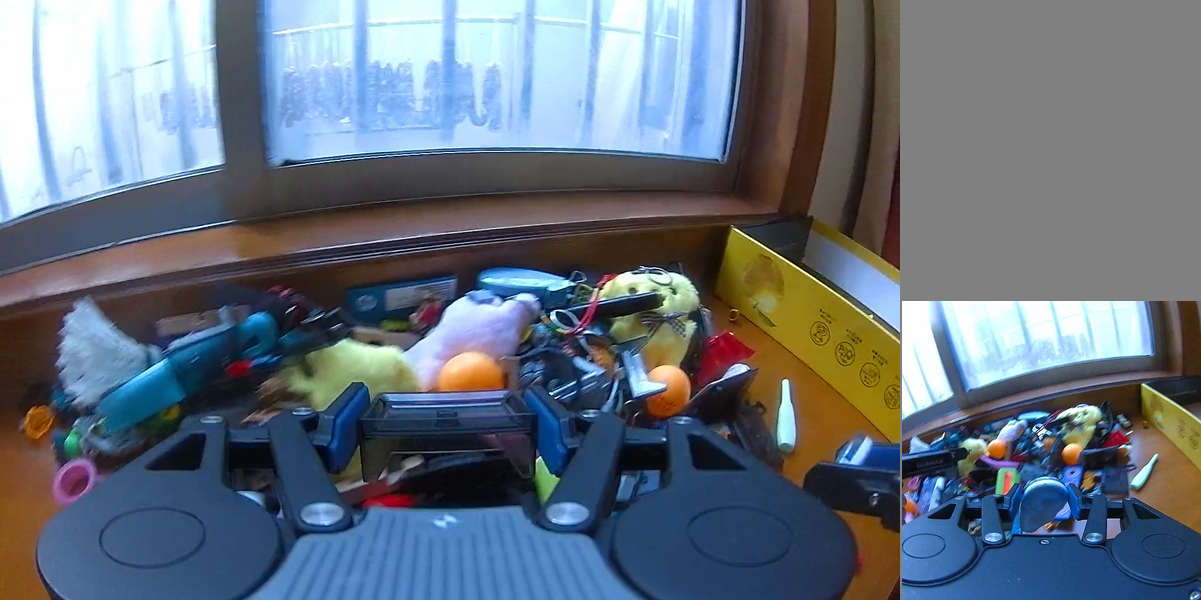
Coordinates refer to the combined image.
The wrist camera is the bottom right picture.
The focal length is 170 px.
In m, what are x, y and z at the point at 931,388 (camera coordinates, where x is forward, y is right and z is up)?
(0.572, -0.516, 0.264)

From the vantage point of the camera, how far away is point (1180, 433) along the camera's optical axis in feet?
0.93

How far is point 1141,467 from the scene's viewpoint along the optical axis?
293 mm

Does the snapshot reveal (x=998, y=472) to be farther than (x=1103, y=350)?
No

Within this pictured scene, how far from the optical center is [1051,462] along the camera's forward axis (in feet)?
1.08

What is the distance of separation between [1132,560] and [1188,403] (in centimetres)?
60.4

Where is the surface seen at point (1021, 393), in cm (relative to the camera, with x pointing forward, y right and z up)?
(46.6, -8.5, 16.1)

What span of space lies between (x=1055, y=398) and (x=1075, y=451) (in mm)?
170

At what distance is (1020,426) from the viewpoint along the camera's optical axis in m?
0.36

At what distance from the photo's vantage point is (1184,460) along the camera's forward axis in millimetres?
274

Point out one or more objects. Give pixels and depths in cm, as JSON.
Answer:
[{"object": "wooden desk", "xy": [1172, 485], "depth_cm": 24.3}, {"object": "yellow cardboard box", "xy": [1188, 437], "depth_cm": 25.9}]

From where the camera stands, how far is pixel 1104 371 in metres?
0.48

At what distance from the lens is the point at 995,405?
0.44 m

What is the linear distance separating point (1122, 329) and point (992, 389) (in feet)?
1.53

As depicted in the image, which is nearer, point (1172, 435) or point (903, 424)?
point (1172, 435)

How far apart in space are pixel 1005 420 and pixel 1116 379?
32.6cm

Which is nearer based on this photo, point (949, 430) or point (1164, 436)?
point (1164, 436)

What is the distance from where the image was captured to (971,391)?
18.81 inches
